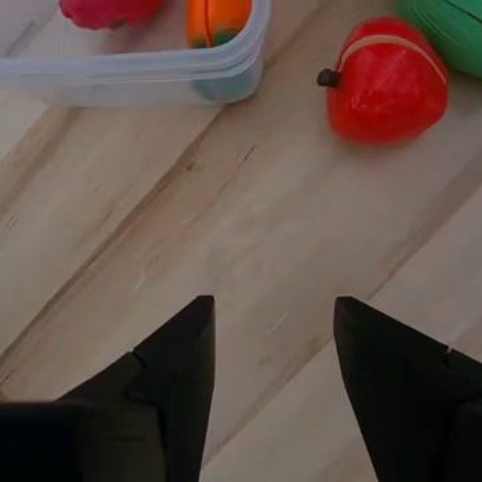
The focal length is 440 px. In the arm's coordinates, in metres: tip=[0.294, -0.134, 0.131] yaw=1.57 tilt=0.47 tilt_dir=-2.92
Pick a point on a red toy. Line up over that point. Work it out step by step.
Red toy: pixel (387, 87)
Going straight down, the gripper lands at: (284, 305)
Gap right in the picture ≈ 0.050 m
Gap up in the picture ≈ 0.101 m
Picture right, in the arm's axes = (cos(yaw), sin(yaw)) = (cos(1.57), sin(1.57)) = (0.001, 1.000)
Picture up, in the arm's axes = (-sin(yaw), cos(yaw)) = (-1.000, 0.001)
Move = gap right × picture right + gap up × picture up = 0.050 × (0.001, 1.000) + 0.101 × (-1.000, 0.001) = (-0.101, 0.050) m
Goal = tip + move = (0.294, -0.134) + (-0.101, 0.050) = (0.193, -0.084) m
Distance to move = √((-0.101)² + 0.050²) = 0.113 m
Lined up to begin with (within 0.02 m)? 0.113 ≥ 0.02, so no
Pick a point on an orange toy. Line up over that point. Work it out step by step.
Orange toy: pixel (205, 35)
Going straight down, the gripper lands at: (284, 305)
Gap right in the picture ≈ -0.039 m
Gap up in the picture ≈ 0.143 m
Picture right, in the arm's axes = (cos(yaw), sin(yaw)) = (cos(1.57), sin(1.57)) = (0.001, 1.000)
Picture up, in the arm's axes = (-sin(yaw), cos(yaw)) = (-1.000, 0.001)
Move = gap right × picture right + gap up × picture up = -0.039 × (0.001, 1.000) + 0.143 × (-1.000, 0.001) = (-0.143, -0.039) m
Goal = tip + move = (0.294, -0.134) + (-0.143, -0.039) = (0.151, -0.173) m
Distance to move = √((-0.143)² + (-0.039)²) = 0.148 m
Lined up to begin with (within 0.02 m)? 0.148 ≥ 0.02, so no
